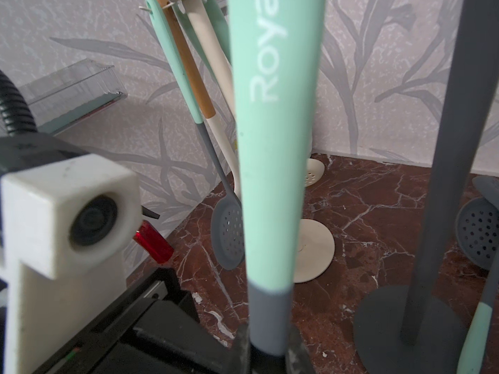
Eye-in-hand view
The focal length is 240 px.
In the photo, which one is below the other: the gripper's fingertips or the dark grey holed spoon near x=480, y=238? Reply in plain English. In the photo, the gripper's fingertips are below the dark grey holed spoon near x=480, y=238.
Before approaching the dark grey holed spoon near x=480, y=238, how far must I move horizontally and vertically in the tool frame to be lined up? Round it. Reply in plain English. To line the gripper up with the dark grey holed spoon near x=480, y=238 in its own frame, it should move 31 cm right and 12 cm down.
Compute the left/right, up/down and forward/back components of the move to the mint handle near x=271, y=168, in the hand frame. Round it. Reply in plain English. Looks like 0 cm right, 7 cm up and 2 cm back.
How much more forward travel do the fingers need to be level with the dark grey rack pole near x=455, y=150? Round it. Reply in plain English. Still 7 cm.
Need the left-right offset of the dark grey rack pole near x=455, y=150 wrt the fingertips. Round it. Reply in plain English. It comes to 10 cm right.
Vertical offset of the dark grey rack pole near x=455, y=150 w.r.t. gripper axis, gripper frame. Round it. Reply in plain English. Moving 5 cm up aligns it.
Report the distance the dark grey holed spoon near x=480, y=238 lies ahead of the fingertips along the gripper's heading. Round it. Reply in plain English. Roughly 22 cm ahead of the tips.
